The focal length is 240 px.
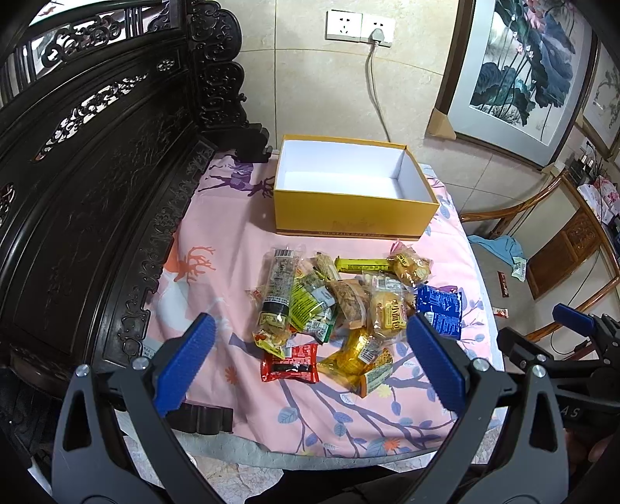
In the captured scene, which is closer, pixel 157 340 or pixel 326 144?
pixel 157 340

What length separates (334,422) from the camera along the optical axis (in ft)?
0.943

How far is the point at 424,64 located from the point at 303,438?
0.878 metres

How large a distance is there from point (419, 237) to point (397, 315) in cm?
24.9

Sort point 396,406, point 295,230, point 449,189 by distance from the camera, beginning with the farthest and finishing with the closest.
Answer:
point 449,189, point 295,230, point 396,406

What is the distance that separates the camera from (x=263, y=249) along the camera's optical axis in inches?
18.91

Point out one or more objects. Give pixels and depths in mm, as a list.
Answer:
- red packet (291, 363): 331 mm
- empty yellow box (353, 221): 467 mm
- blue packet (440, 310): 370 mm
- pink patterned cloth (217, 248): 476 mm

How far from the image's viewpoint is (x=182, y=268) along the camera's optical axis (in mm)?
429

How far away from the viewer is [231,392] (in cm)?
30.8

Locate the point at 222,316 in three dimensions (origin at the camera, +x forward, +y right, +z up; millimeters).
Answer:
(370, -147, -118)

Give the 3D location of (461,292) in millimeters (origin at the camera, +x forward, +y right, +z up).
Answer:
(400, 302, -91)

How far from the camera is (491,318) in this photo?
0.403m

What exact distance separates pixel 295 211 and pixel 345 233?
0.401ft

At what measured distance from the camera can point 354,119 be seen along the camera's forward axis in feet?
2.090

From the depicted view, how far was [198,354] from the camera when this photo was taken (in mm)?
92

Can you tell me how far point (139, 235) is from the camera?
0.350 meters

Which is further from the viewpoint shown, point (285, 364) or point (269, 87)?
point (269, 87)

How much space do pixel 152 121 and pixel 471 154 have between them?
0.970m
